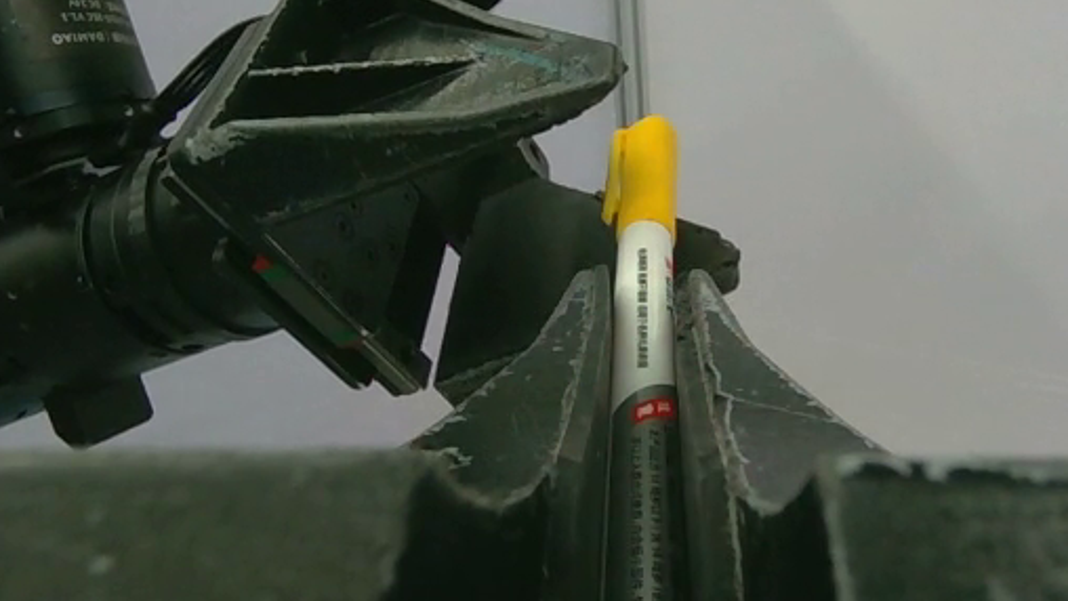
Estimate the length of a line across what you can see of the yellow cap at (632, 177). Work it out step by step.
Real size: about 1.4 cm
Edges: (608, 177), (675, 177)
Size in pixels = 675 - 608 = 67 px
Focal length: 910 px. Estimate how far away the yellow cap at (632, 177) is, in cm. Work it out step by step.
Depth = focal length * real size / size in pixels = 910 * 1.4 / 67 = 19.0 cm
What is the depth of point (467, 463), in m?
0.073
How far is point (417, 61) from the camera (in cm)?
18.0
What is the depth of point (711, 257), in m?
0.203
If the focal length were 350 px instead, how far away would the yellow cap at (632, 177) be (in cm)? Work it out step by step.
Depth = focal length * real size / size in pixels = 350 * 1.4 / 67 = 7.3 cm
